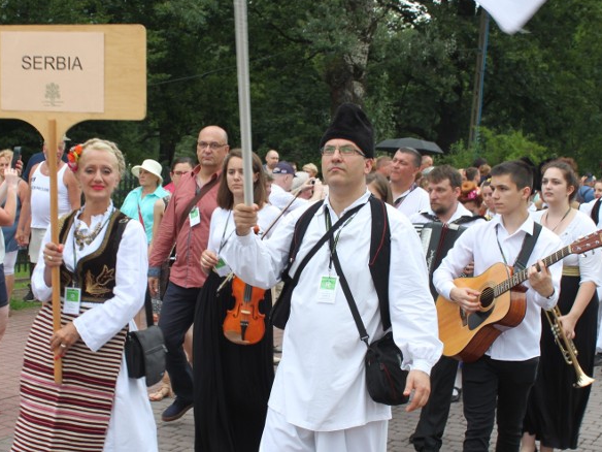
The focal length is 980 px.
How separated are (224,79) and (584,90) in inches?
447

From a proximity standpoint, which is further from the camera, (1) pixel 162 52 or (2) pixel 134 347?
(1) pixel 162 52

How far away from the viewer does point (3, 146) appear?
25.1 metres

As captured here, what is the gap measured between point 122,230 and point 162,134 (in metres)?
28.5

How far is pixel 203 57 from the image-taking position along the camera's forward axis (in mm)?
31788

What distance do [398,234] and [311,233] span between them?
365 millimetres

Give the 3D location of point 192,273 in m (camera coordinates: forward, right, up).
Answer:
(6.81, -0.76, -0.33)

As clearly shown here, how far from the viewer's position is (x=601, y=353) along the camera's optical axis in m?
10.9

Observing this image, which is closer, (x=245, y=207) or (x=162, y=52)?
(x=245, y=207)

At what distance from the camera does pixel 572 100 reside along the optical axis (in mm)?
30781

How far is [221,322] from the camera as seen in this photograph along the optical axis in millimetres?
6274

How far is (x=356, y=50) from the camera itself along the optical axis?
84.3 feet

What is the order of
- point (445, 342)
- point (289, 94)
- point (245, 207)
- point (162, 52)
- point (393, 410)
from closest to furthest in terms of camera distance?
point (245, 207) → point (445, 342) → point (393, 410) → point (162, 52) → point (289, 94)

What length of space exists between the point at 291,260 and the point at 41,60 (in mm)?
1639

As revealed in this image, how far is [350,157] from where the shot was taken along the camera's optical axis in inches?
165

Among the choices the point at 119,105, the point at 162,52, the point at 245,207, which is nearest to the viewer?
the point at 245,207

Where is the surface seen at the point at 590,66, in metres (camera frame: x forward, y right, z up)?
(28.19, 8.26, 4.55)

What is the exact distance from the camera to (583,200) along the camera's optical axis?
17370 mm

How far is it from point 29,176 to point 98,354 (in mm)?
7536

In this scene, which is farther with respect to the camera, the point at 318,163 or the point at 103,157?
the point at 318,163

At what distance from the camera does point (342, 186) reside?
4151 millimetres

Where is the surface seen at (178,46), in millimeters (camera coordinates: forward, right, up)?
(31071, -3885, 5687)

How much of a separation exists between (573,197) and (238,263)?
13.9ft
